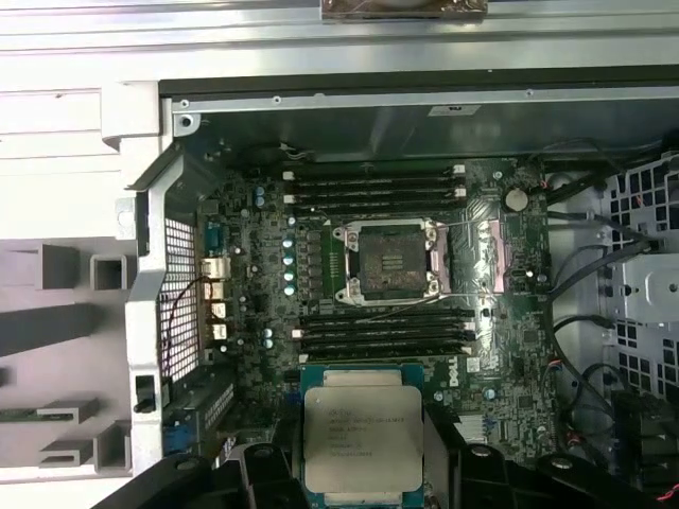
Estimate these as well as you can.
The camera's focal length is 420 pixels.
camera to the cpu at pixel 361,435 longer than camera to the motherboard socket at pixel 392,260?

no

camera to the surface at 209,107 longer than camera to the surface at 285,206?

no

camera to the surface at 209,340 longer than camera to the surface at 499,110?

yes

